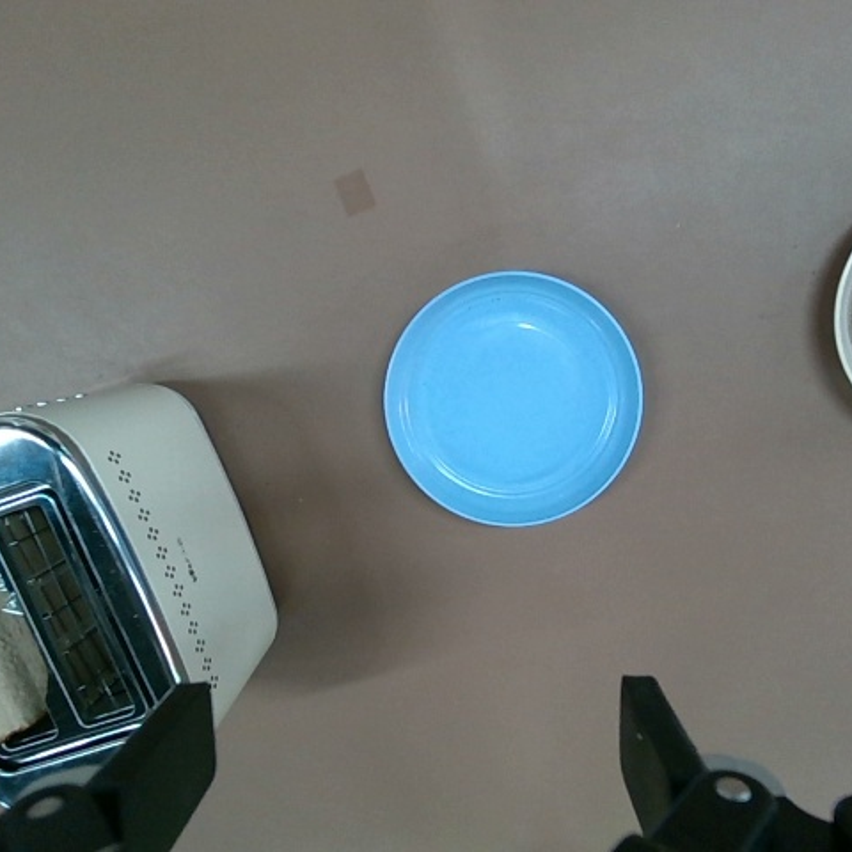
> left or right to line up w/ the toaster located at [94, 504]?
left
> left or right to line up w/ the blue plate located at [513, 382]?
right
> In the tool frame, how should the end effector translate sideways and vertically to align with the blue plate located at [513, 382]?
4.8 cm right, 6.9 cm up
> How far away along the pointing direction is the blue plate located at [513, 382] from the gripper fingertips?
~38.6 cm
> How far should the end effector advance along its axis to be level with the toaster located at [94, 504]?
~22.8 cm
